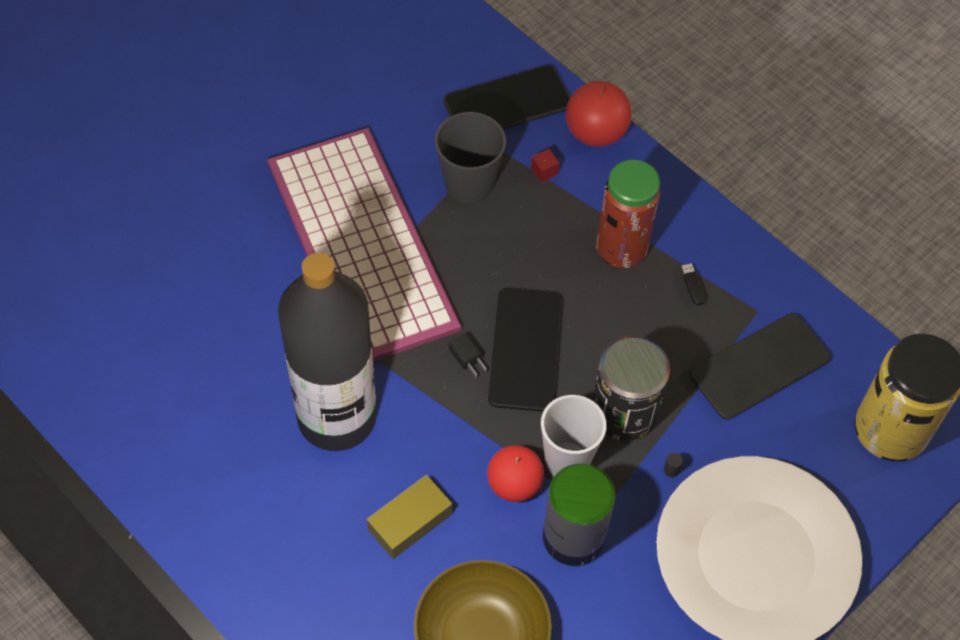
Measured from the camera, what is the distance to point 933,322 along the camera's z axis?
260.8 centimetres

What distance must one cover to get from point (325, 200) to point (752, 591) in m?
0.668

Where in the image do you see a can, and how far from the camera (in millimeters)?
(631, 386), 1622 millimeters

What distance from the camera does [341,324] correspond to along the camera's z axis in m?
1.491

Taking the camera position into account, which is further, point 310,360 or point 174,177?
point 174,177

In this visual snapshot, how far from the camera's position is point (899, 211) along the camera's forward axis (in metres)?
2.718

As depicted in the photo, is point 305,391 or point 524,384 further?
point 524,384

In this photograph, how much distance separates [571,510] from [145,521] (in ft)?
1.510

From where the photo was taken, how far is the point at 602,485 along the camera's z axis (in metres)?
1.554

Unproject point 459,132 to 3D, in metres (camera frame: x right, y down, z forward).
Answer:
(-0.024, -0.221, 1.841)

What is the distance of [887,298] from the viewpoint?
8.626ft

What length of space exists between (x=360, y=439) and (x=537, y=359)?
0.721 ft

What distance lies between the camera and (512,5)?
2932 millimetres

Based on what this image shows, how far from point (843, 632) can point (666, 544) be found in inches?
32.09

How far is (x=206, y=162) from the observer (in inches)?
74.29

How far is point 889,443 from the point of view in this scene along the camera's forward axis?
167.1 centimetres

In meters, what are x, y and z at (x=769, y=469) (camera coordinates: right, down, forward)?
(0.312, 0.161, 1.683)

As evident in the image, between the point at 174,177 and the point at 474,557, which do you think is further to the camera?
the point at 174,177

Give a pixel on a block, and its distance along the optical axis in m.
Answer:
(409, 517), 1.631 m
